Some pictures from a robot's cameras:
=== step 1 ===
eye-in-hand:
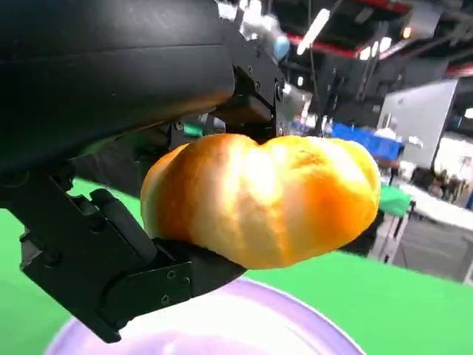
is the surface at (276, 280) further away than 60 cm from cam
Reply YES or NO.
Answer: NO
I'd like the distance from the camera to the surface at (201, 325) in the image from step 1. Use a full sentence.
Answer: Along the camera's viewing axis, the surface at (201, 325) in the image from step 1 is 21.7 cm out.
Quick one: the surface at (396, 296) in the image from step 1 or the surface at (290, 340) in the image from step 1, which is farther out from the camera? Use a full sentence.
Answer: Between the surface at (396, 296) in the image from step 1 and the surface at (290, 340) in the image from step 1, the one that lies farther from the camera is the surface at (396, 296) in the image from step 1.
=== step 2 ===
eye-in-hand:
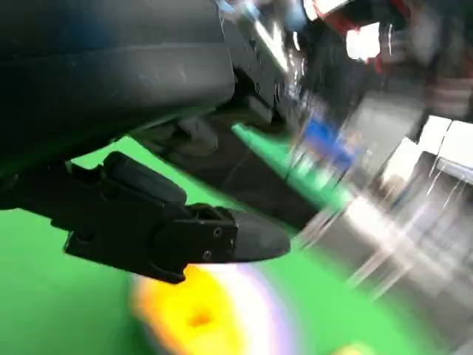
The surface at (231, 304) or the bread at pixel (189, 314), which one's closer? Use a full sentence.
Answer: Looking at the bread at pixel (189, 314) and the surface at (231, 304), the camera sits closer to the bread at pixel (189, 314).
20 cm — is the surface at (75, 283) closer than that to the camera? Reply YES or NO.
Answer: NO
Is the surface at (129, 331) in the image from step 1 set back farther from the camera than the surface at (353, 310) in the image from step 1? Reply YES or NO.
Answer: NO
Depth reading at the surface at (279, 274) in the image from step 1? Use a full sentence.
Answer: The distance between the lens and the surface at (279, 274) in the image from step 1 is 35.1 cm.
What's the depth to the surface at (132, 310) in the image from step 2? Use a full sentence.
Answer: The camera sees the surface at (132, 310) in the image from step 2 at a depth of 26.0 cm.
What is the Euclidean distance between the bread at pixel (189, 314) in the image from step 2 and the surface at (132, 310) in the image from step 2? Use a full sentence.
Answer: In the real scene, the bread at pixel (189, 314) in the image from step 2 and the surface at (132, 310) in the image from step 2 are separated by 5.4 cm, point to point.
